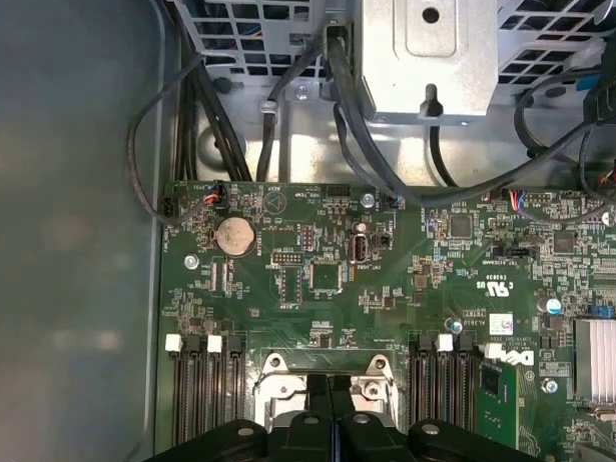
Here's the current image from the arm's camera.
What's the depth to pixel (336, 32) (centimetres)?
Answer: 16.4 cm.
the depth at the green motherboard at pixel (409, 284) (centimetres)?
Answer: I'd say 21.5 cm.
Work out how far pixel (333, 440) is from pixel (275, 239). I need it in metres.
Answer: They're about 0.123 m apart.
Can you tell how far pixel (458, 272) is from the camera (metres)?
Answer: About 0.217 m.
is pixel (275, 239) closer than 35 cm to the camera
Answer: yes
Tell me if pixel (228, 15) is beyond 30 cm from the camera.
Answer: no
